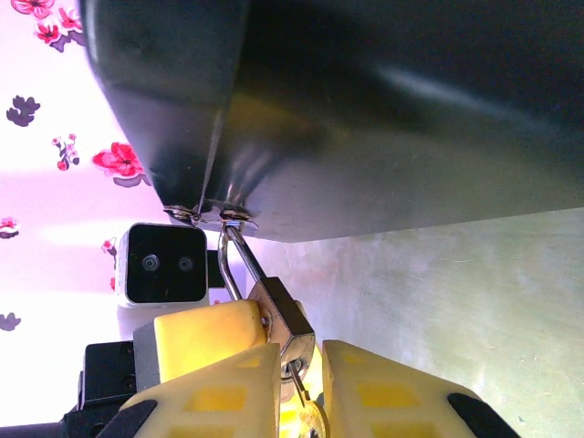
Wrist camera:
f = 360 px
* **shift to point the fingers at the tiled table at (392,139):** not found
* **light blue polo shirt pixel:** not found
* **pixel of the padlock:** (289,327)
